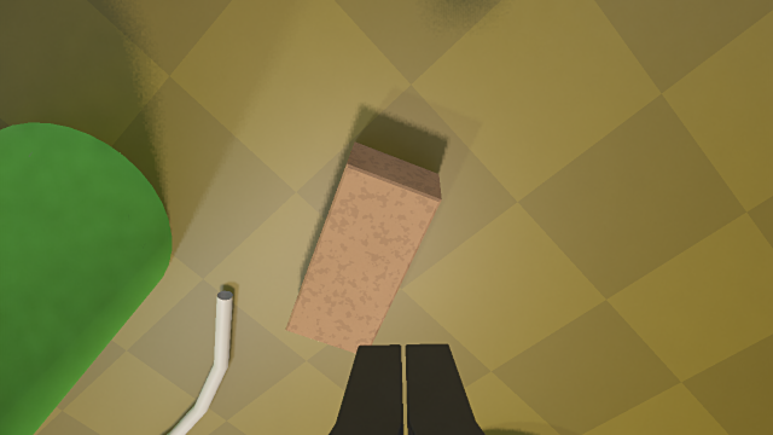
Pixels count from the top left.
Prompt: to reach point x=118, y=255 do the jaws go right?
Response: Nope.

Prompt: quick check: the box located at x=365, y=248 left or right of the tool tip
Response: Left.

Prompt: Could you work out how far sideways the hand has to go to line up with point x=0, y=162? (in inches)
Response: Left by 4.6 in.

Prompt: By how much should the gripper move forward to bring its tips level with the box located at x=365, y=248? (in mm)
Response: 83 mm.

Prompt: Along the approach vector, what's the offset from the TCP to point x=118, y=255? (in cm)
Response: 7.6 cm.

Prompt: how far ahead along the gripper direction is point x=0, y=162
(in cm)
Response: 7.5 cm.

